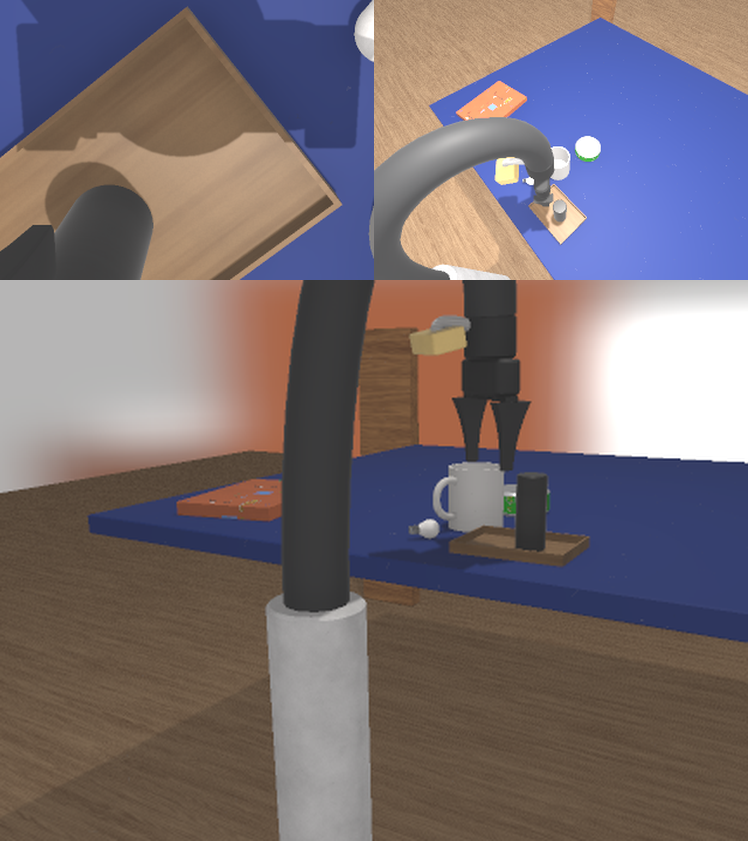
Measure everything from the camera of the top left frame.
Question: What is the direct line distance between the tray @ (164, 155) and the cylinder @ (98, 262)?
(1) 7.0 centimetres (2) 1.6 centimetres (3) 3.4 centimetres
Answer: 1

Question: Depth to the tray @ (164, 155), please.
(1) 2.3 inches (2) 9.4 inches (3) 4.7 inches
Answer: 2

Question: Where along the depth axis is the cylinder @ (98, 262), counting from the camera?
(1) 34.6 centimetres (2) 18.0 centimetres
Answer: 2

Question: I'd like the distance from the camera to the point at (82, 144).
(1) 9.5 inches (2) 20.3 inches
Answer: 1

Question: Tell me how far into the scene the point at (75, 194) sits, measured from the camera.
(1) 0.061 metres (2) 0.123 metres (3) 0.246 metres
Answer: 3

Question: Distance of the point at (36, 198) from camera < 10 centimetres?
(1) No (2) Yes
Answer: 1

